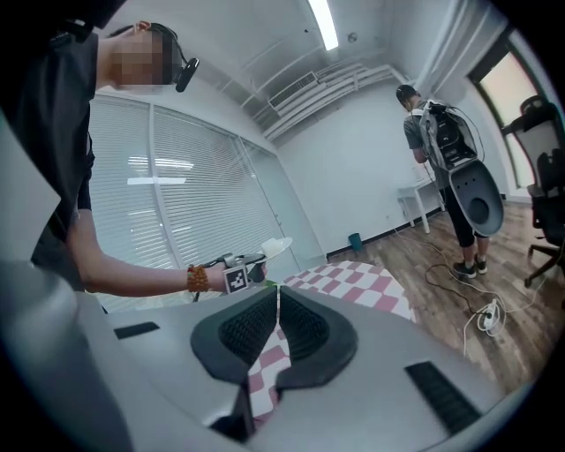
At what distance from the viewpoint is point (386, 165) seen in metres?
1.899

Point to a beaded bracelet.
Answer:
(196,280)

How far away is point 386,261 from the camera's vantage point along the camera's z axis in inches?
58.17

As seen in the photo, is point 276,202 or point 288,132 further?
point 288,132

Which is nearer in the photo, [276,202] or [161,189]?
[161,189]

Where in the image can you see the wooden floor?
(415, 255)

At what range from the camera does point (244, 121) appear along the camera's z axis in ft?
6.142

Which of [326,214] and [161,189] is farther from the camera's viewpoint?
[326,214]

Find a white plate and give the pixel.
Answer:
(284, 243)

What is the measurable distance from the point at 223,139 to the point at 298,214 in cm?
152.3

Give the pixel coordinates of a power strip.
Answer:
(487, 315)

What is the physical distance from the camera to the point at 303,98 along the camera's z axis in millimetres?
1758

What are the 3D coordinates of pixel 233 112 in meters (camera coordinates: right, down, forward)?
(-0.751, -1.740, 1.695)

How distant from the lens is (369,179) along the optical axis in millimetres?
2072

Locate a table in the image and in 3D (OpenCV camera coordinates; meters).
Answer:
(362, 285), at (0.318, 0.247, 0.449)

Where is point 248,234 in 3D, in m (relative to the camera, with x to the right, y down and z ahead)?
(-0.266, 0.096, 1.069)

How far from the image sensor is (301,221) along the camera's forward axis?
216.7cm

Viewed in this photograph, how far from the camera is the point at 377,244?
2.050 m

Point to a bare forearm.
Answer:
(133, 274)

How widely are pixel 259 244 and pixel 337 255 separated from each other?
192.8cm

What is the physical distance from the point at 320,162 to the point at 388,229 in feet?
5.870

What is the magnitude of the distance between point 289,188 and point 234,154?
1.204 m

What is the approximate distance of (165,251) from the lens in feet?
1.735
